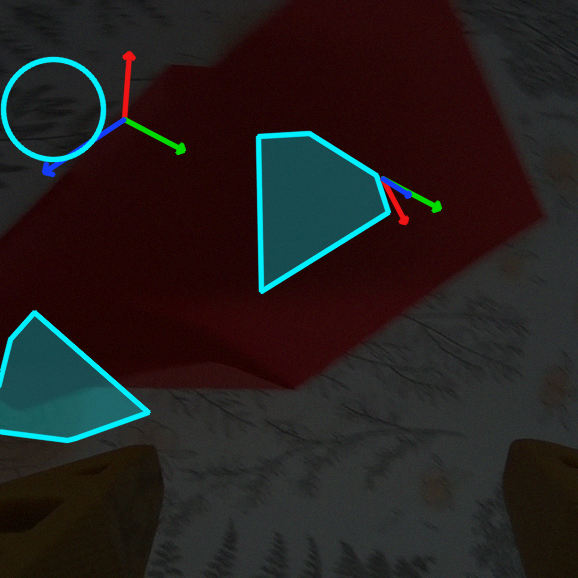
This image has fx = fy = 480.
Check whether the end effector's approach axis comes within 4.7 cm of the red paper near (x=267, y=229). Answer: yes
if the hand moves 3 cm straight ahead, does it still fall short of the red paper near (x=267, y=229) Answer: yes
